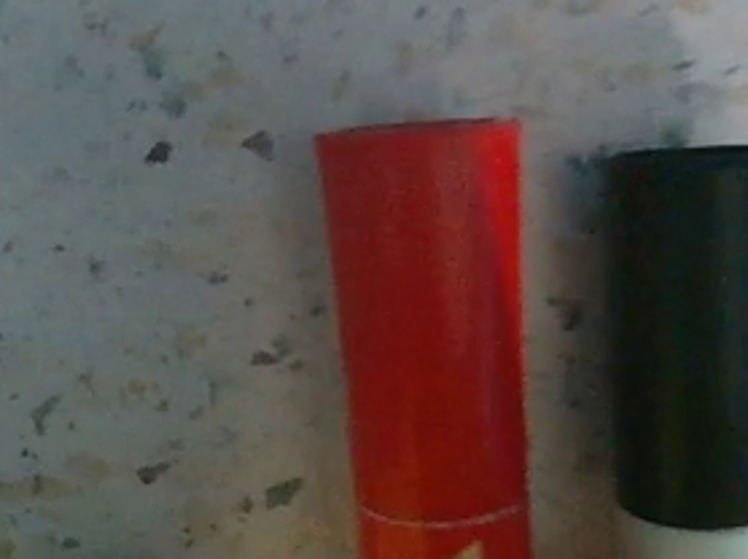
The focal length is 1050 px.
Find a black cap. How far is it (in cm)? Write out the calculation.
Pixel: (698, 326)
Edges: (695, 149), (707, 531)
Apparent size = √((707 - 695)² + (531 - 149)²) = 382 px
Real size ≈ 3.1 cm
Depth = focal length · real size / apparent size = 1050 · 3.1 / 382 = 8.5 cm
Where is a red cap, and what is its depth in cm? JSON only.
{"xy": [418, 326], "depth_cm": 8.0}
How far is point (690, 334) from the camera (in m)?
0.085
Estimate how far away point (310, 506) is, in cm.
9.5
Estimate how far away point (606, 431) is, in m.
0.098
